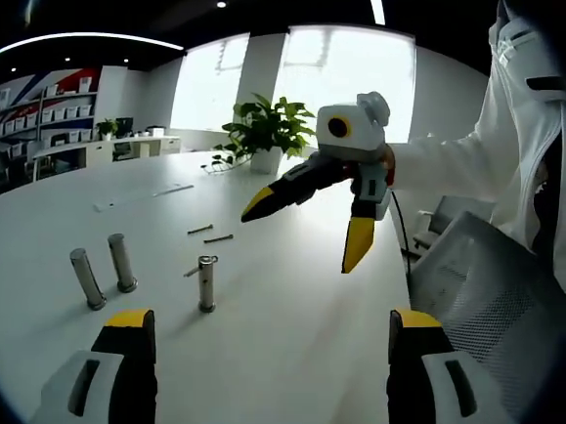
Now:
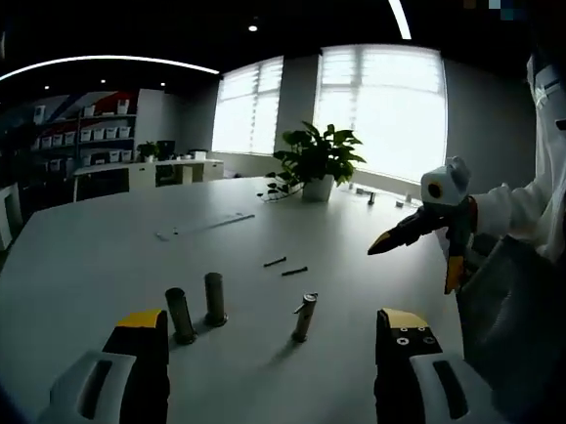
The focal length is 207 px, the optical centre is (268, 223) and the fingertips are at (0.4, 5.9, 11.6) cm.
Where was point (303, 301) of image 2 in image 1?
[198, 264]
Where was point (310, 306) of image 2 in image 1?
[207, 269]
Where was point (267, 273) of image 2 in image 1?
[190, 240]
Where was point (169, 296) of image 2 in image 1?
[73, 256]
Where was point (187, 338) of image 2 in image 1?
[94, 303]
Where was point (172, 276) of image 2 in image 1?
[92, 243]
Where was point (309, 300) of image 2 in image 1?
[204, 263]
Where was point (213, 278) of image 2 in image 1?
[115, 239]
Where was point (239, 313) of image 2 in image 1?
[151, 279]
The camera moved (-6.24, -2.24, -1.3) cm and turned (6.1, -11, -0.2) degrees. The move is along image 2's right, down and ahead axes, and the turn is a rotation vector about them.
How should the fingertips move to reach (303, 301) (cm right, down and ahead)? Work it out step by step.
Same point in image 1: (198, 264)
Lens distortion: too large to triangulate
Depth by eye ≈ 19.2 cm
Right of the camera ≈ 3.4 cm
Down from the camera ≈ 7.7 cm
From the fingertips = (right, down, depth) - fingertips = (3.4, 7.7, 19.2) - (0.4, 5.9, 11.6) = (3.0, 1.8, 7.6) cm
Would closing now pinch that exact spot? no
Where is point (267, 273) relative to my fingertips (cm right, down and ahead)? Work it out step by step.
Same point in image 1: (190, 240)
Lens distortion: too large to triangulate
Depth by eye ≈ 34.1 cm
Right of the camera = (x - centre x) * depth / focal length = (267 - 268) * 34.1 / 207 = -0.2 cm
Down from the camera = (y - centre y) * depth / focal length = (273 - 223) * 34.1 / 207 = 8.2 cm
From the fingertips = (right, down, depth) - fingertips = (-0.2, 8.2, 34.1) - (0.4, 5.9, 11.6) = (-0.6, 2.3, 22.5) cm
Would closing now pinch that exact spot? no
